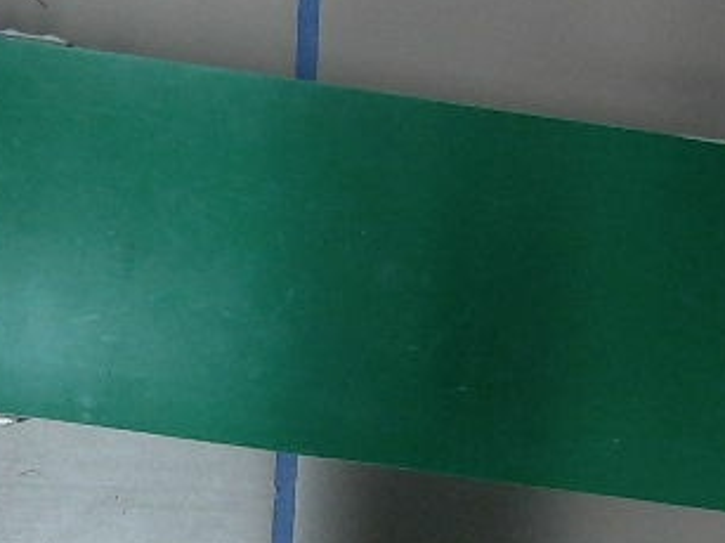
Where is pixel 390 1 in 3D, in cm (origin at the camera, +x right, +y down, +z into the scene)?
(1.3, -12.5, 51.7)

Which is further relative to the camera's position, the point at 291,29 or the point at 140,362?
the point at 291,29

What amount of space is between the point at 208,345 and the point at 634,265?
17.5cm

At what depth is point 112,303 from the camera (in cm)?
43.7

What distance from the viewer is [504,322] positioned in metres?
0.444

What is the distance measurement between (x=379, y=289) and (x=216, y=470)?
13.1cm

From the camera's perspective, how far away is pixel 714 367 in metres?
0.448

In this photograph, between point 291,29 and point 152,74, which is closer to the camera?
point 152,74

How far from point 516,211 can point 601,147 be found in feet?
0.140

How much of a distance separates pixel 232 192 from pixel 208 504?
0.511 ft

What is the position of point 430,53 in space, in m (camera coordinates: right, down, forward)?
(0.032, -0.101, 0.517)

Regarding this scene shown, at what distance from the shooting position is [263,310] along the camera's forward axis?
1.444 feet

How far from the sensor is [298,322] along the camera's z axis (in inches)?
17.35

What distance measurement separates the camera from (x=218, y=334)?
0.439m

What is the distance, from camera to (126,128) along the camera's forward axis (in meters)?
0.440

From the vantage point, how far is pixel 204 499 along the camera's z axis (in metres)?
0.505

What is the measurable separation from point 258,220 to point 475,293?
93 mm

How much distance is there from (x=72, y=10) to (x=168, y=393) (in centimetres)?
19.3

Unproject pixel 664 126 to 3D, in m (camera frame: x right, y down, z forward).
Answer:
(0.141, -0.067, 0.522)

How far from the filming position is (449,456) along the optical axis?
17.36 inches

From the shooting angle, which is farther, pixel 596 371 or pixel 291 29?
pixel 291 29
